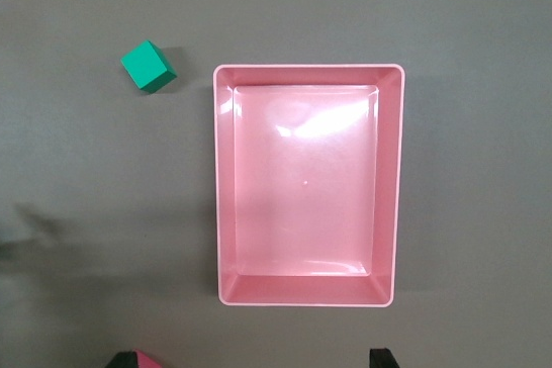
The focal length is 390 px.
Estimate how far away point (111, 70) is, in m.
0.591
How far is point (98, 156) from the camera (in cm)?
61.4
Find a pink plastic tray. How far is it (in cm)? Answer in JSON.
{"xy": [308, 134], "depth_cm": 59.8}
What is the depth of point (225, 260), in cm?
57.3
